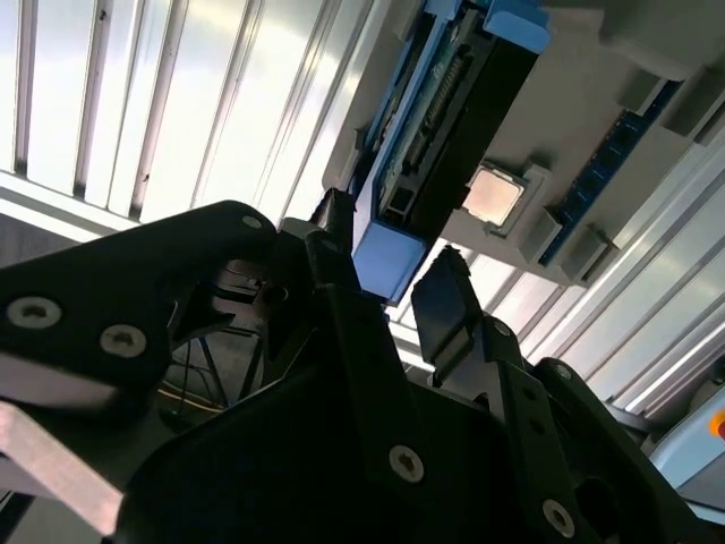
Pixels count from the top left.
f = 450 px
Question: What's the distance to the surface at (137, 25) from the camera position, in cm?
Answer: around 26.3 centimetres

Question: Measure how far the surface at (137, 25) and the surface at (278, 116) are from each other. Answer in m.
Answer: around 0.095 metres

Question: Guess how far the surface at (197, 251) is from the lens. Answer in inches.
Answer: around 3.5 inches

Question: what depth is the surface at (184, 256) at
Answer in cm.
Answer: around 8.6 centimetres

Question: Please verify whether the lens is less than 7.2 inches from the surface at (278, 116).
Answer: no

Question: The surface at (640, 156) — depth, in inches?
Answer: around 11.3 inches

